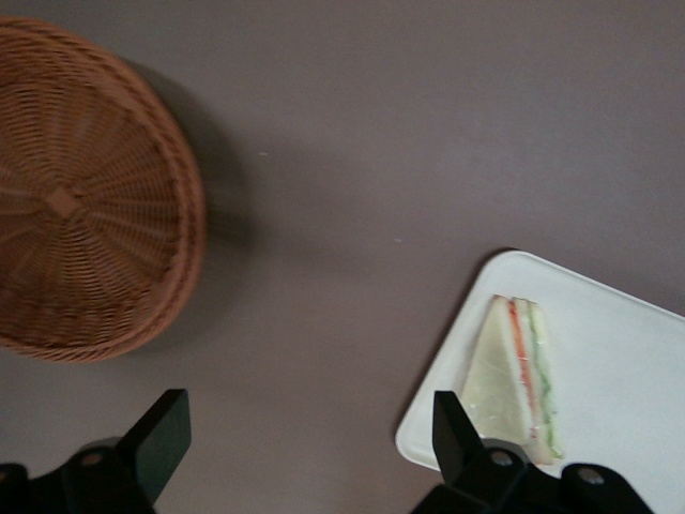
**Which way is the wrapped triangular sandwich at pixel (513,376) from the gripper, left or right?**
Right.

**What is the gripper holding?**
Nothing.

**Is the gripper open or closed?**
The gripper is open.

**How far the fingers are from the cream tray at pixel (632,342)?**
0.401 m.

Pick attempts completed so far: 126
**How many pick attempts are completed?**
126 pick attempts

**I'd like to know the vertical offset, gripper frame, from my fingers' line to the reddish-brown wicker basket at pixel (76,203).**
Up: 0.069 m.

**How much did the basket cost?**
Can't tell from the photo.

